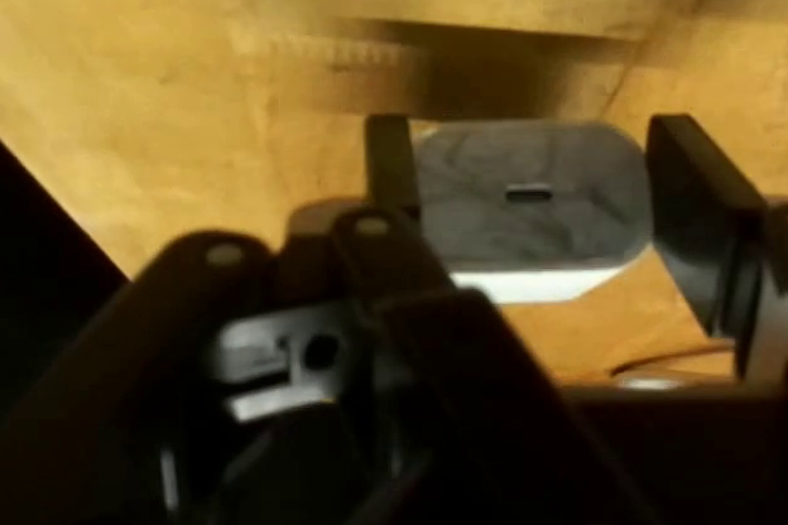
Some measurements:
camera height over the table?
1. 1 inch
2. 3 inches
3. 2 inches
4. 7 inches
2
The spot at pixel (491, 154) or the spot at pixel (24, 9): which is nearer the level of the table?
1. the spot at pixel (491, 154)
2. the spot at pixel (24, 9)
2
